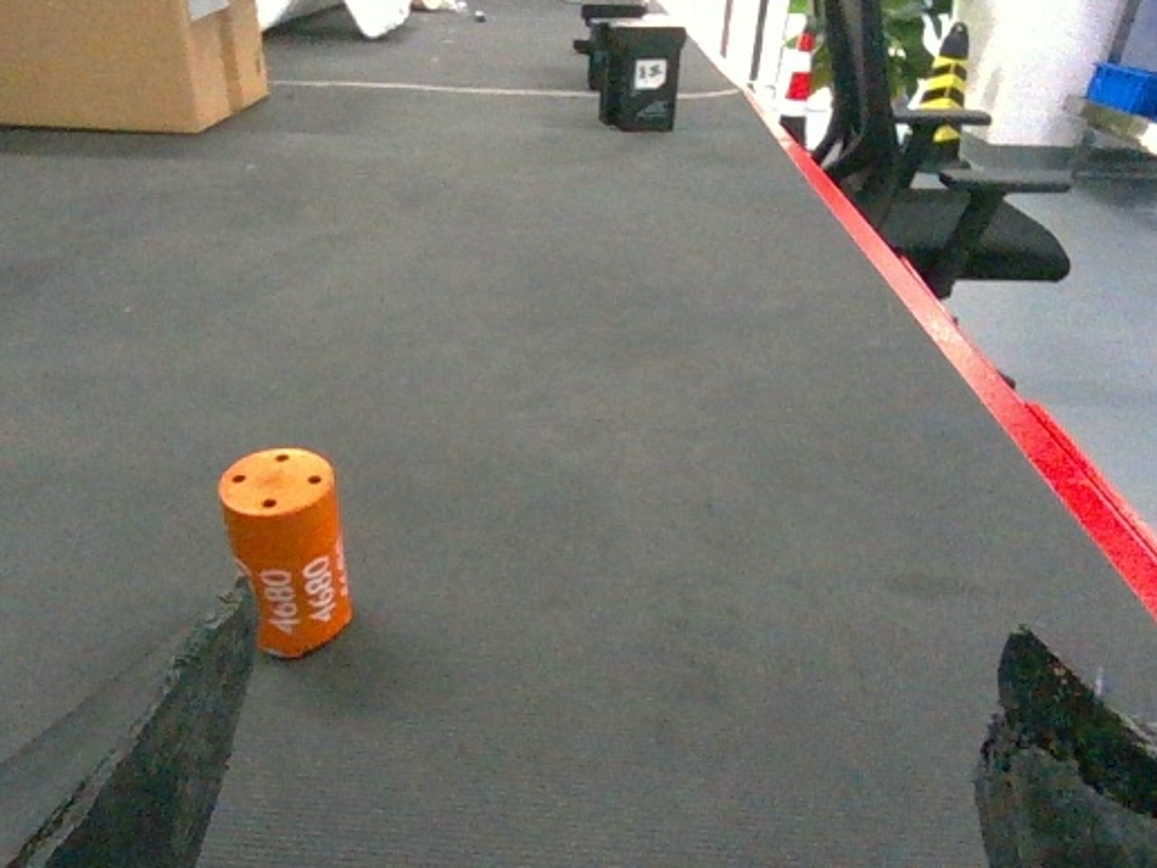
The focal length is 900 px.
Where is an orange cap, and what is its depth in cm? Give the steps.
Pixel: (281, 499)
Endpoints: (269, 452), (313, 649)
Span in pixels = sqrt((313 - 269)^2 + (649 - 452)^2) = 202 px
Physical span ≈ 8.6 cm
Distance from the camera = focal length * physical span / span in pixels = 900 * 8.6 / 202 = 38.3 cm
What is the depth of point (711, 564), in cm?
44.7
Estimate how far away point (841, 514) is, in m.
0.485
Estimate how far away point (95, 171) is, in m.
1.015
